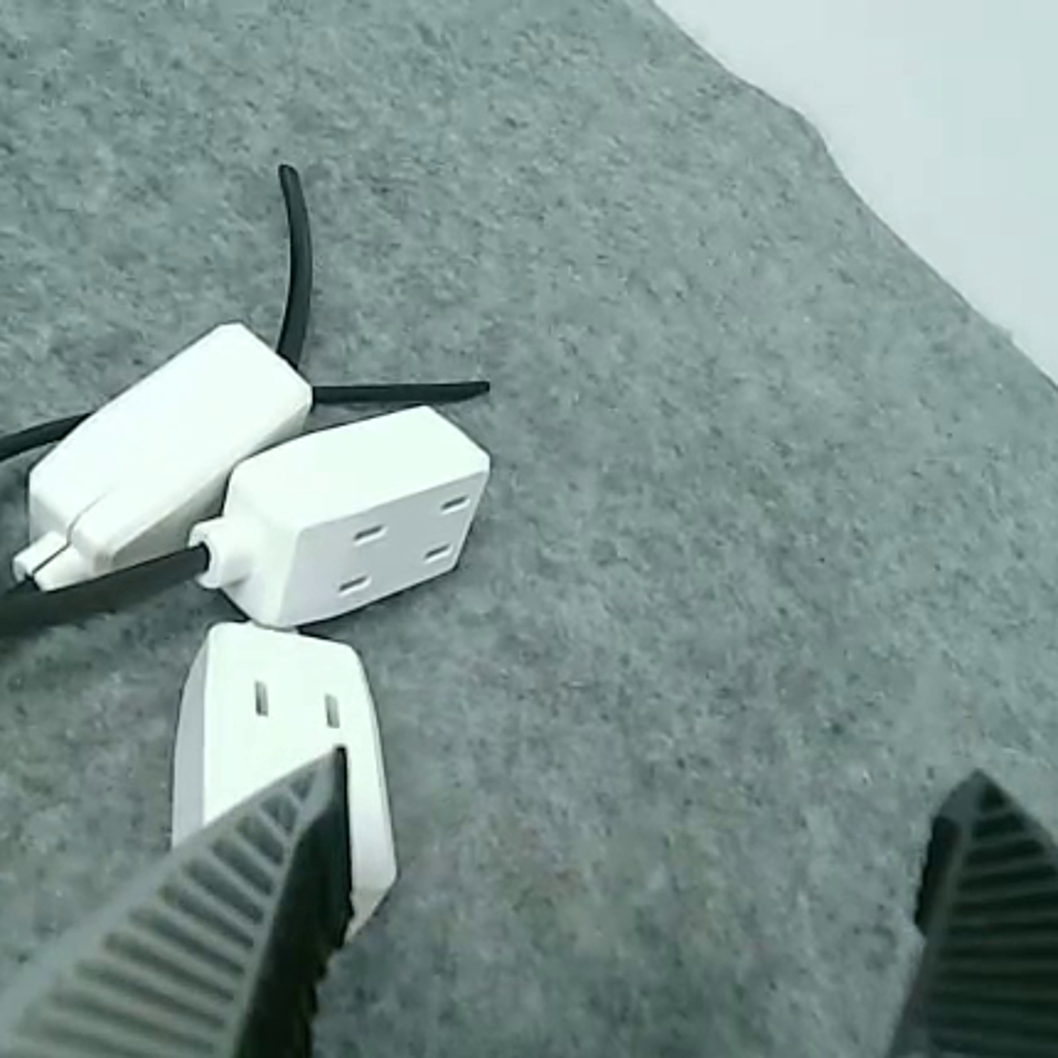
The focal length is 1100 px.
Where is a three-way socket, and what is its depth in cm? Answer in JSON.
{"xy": [353, 510], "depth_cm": 18.3}
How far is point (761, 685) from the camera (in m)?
0.26
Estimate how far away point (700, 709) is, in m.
0.24
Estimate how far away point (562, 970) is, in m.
0.20
